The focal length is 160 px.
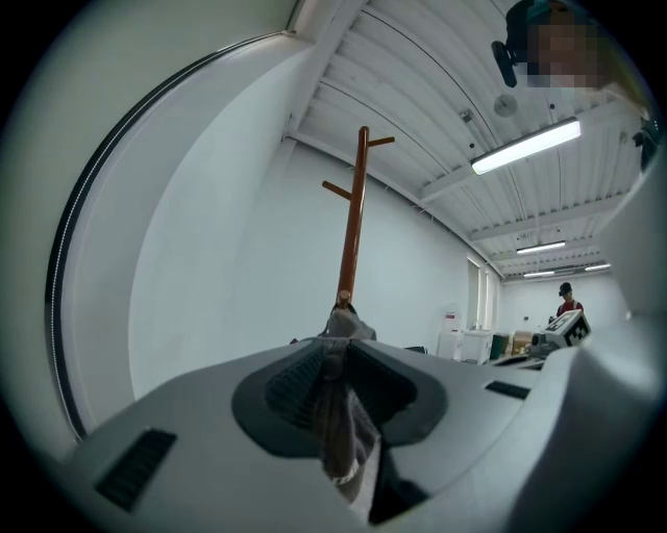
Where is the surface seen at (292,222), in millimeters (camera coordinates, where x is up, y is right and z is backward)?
(378, -354, -1266)

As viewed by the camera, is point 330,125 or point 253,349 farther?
point 330,125

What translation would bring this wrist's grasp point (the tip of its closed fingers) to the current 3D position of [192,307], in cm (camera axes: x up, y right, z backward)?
(-8.1, -47.9, -29.7)

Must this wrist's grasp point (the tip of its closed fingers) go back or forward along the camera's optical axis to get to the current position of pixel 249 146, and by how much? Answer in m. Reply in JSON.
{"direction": "forward", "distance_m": 0.406}

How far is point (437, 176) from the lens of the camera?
1.570 metres

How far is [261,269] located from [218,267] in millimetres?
479

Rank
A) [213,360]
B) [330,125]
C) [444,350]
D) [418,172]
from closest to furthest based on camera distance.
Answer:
[213,360] < [330,125] < [418,172] < [444,350]

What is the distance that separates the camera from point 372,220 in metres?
1.652

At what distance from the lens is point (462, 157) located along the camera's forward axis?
47.31 inches

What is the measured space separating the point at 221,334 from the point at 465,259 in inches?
153.18

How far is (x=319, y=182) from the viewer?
4.651 ft

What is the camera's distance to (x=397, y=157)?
1464 millimetres

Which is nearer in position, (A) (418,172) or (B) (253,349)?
(B) (253,349)

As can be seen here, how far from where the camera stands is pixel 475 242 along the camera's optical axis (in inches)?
97.84

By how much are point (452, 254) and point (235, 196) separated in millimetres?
3116

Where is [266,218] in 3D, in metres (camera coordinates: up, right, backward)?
(0.394, -0.546, -1.168)

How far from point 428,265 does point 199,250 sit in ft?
7.816

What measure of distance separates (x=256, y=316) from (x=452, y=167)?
2.470m

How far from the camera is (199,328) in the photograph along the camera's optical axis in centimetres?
48.9

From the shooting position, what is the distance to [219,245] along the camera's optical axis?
58.7cm

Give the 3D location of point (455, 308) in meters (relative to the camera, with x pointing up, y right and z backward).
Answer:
(-0.638, 1.859, -2.018)

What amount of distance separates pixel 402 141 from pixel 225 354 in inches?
95.61

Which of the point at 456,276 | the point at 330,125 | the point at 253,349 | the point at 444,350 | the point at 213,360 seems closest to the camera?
the point at 213,360

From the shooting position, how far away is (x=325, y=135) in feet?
4.303

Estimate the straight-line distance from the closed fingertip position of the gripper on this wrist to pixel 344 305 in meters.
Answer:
0.102

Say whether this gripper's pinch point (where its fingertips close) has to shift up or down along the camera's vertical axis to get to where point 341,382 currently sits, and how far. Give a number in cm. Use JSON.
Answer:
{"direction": "down", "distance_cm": 3.5}

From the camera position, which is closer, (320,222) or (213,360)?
(213,360)
